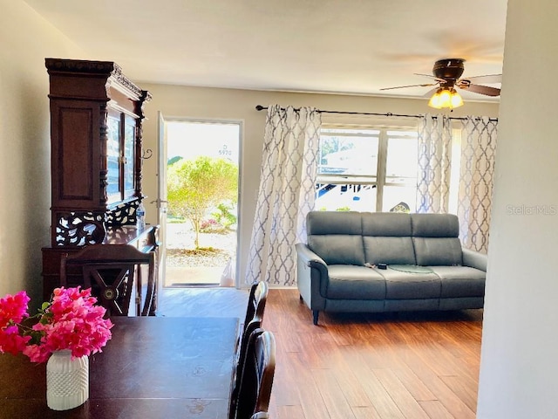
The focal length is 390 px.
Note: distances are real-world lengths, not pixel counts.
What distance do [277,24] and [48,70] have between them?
136 cm

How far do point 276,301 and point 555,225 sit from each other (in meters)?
3.36

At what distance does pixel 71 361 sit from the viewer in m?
1.14

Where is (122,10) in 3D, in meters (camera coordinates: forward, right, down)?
(2.30, -0.92, -1.17)

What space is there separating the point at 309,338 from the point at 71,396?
2.48 metres

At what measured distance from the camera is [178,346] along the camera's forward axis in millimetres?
1586

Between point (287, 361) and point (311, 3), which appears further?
point (287, 361)

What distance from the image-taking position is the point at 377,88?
14.2ft

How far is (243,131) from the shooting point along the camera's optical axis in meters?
4.58

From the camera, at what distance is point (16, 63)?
218cm

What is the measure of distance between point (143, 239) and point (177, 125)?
8.09ft

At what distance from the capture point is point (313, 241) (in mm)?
4203

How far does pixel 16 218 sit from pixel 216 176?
13.0 feet

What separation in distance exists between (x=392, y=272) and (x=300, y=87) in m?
2.23

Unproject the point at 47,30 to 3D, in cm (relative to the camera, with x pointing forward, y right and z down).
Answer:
(256, -151, -117)

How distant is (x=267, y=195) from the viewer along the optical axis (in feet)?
15.0

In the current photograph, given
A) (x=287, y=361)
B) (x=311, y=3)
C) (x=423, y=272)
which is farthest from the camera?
(x=423, y=272)

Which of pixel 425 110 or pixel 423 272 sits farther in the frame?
pixel 425 110

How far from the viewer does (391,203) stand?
16.5 feet

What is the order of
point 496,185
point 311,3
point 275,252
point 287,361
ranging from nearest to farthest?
1. point 496,185
2. point 311,3
3. point 287,361
4. point 275,252

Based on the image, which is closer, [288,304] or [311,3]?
[311,3]

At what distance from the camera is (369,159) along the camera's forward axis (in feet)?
16.2

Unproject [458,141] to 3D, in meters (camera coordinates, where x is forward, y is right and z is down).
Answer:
(4.92, 2.24, -0.85)
